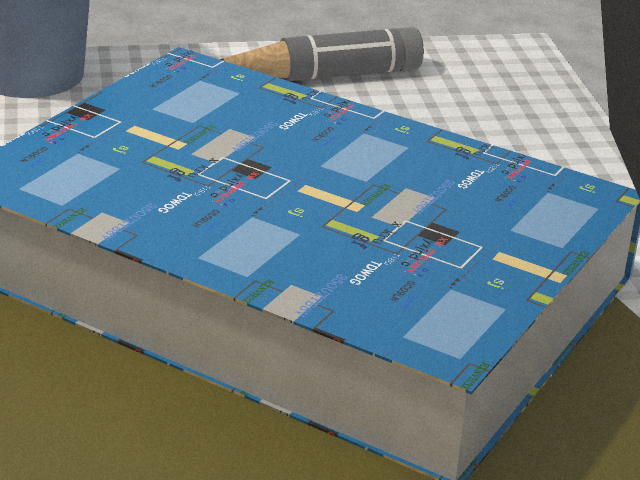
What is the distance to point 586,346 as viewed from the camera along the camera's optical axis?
0.476 meters

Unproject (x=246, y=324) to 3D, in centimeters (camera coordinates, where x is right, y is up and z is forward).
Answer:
(-2.2, -2.5, 43.2)

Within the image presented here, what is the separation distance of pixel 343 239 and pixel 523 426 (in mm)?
80

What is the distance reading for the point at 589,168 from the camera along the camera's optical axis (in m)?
0.580

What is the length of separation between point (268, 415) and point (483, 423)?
0.065 metres

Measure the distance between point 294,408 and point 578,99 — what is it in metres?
0.256

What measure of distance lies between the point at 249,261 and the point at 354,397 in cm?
5.5

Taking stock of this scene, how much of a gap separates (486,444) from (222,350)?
0.277ft

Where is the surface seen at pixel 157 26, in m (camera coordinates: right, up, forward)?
(-0.312, 0.411, 2.797)

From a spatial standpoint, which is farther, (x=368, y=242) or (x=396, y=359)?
(x=368, y=242)

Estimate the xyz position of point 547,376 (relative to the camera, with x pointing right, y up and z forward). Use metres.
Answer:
(0.072, -0.043, 0.459)

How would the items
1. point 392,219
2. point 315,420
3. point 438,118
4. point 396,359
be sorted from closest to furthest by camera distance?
point 396,359 < point 315,420 < point 392,219 < point 438,118

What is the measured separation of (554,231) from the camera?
0.469 meters

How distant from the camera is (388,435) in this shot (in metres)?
0.421

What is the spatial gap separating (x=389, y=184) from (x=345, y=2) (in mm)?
2495

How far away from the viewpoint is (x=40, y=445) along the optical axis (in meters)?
0.421

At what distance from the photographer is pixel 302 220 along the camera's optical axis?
0.467m

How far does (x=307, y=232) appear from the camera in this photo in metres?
0.461

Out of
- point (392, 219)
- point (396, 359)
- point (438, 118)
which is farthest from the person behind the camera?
point (438, 118)

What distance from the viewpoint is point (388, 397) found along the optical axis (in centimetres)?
41.4

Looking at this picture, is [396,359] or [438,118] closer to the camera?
[396,359]

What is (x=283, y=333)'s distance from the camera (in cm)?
42.6

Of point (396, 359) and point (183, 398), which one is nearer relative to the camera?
point (396, 359)
